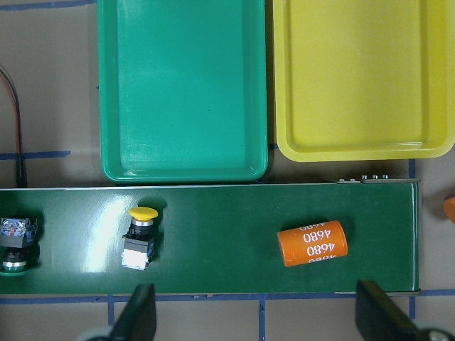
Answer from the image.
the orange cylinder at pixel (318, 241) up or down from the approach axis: Down.
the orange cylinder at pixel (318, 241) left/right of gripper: Right.
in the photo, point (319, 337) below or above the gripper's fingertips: Below.
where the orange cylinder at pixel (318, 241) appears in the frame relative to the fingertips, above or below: Above.
